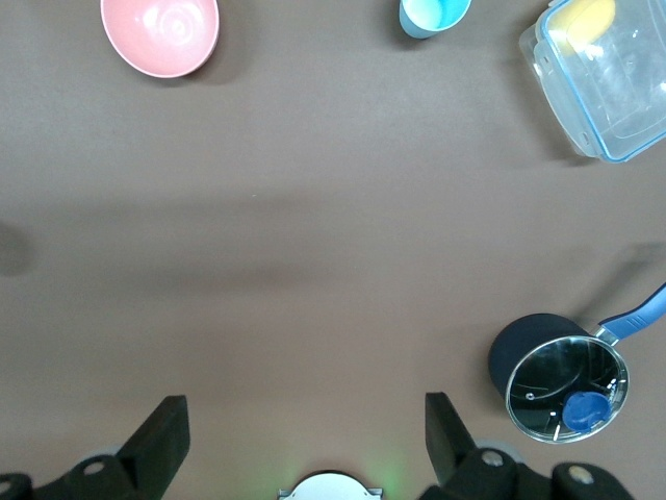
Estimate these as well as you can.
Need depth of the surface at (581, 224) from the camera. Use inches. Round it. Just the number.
23
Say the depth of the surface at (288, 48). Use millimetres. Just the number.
515
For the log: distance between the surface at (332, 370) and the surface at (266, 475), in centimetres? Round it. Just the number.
24
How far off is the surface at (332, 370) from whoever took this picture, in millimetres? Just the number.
644
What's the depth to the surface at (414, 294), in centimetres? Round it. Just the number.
61
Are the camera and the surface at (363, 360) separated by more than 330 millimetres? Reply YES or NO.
YES
